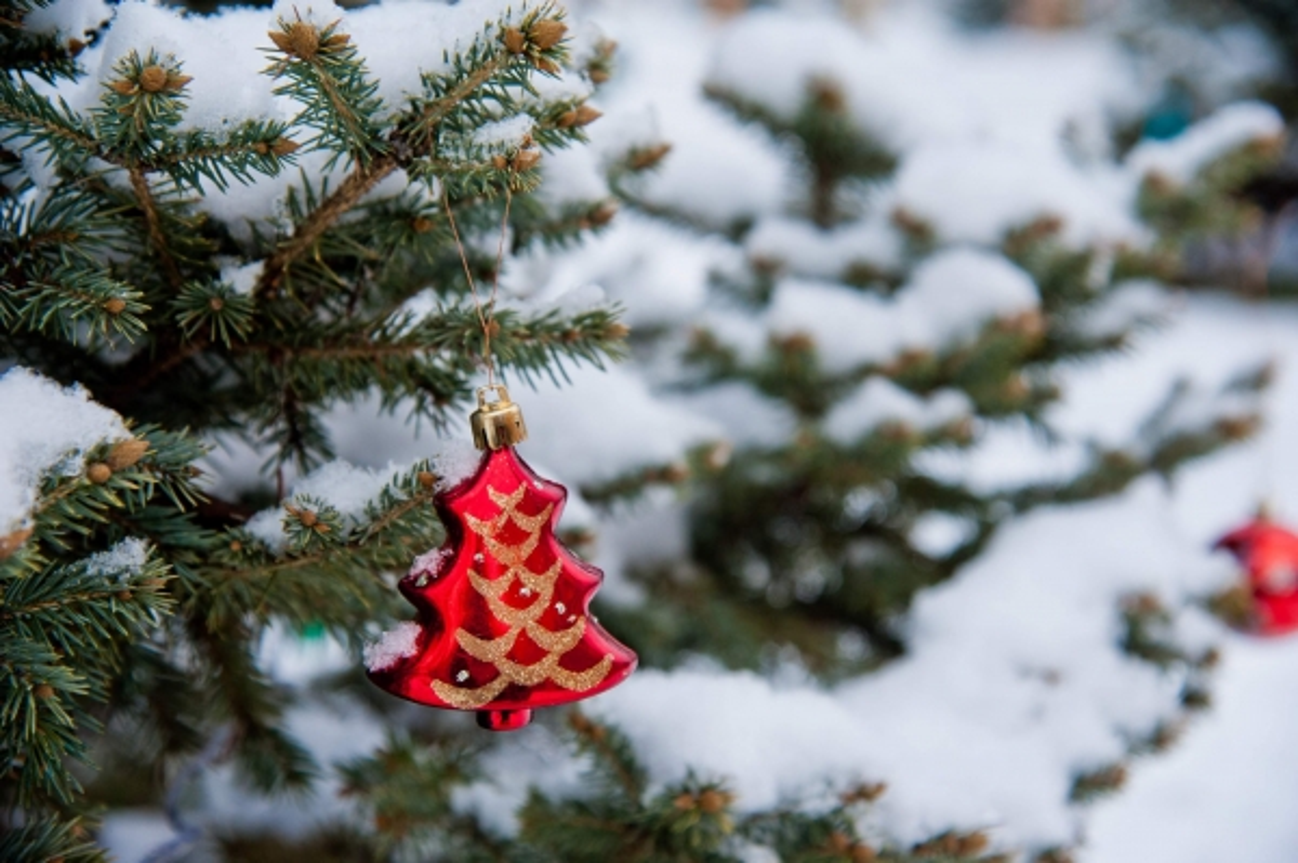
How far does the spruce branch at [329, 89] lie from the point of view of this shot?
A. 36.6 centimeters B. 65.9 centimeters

A

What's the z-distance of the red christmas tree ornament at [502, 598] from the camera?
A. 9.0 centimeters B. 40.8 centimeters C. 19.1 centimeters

B

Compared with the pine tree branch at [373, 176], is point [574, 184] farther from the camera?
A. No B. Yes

B

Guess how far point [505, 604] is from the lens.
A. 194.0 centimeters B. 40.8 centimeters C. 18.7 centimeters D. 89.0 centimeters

B

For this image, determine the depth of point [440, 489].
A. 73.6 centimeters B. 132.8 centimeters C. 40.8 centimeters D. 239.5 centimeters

C

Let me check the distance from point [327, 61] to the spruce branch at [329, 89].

0.7 centimeters

